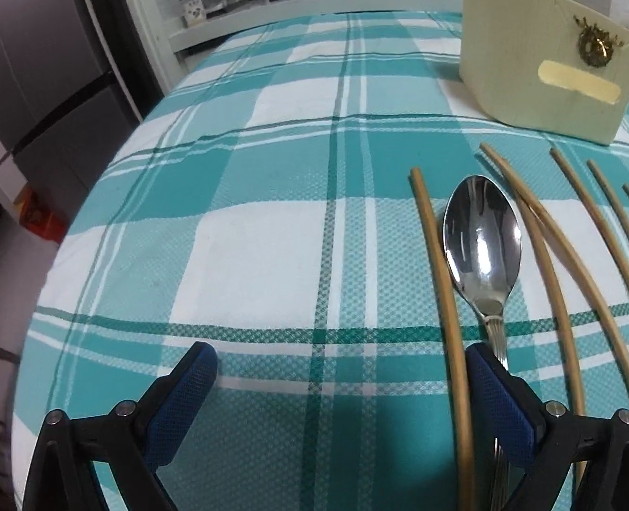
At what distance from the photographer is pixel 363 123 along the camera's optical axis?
0.205m

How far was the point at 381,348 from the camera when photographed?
11.3cm

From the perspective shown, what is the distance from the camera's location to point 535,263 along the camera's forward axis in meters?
0.118

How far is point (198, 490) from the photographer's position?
8.8 cm

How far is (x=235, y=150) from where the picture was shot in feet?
0.697

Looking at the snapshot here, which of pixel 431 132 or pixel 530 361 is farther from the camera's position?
pixel 431 132

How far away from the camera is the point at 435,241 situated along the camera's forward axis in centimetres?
13.3

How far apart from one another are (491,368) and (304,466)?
7.7 centimetres

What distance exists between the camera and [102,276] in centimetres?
16.7

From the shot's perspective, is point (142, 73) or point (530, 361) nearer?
point (530, 361)

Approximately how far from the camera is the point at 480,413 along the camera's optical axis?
0.089 meters

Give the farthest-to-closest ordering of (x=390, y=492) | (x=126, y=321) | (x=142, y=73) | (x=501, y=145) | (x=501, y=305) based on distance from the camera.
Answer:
(x=142, y=73) → (x=501, y=145) → (x=126, y=321) → (x=501, y=305) → (x=390, y=492)

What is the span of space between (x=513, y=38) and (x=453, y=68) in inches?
5.53

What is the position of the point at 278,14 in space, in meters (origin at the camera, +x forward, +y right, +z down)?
(0.495, -0.093, -0.538)

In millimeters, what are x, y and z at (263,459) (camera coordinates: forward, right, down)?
(95, -22, 79)

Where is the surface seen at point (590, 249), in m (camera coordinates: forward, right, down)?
(0.113, 0.156, -0.005)

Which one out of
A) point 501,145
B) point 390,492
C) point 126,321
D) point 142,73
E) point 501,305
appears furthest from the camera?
point 142,73

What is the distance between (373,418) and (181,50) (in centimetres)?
82.8

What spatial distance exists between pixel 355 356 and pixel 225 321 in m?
0.062

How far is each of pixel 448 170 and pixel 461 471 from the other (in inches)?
6.33

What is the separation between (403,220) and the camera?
0.483ft

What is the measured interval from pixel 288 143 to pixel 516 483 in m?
0.237

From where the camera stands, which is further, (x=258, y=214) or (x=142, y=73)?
(x=142, y=73)
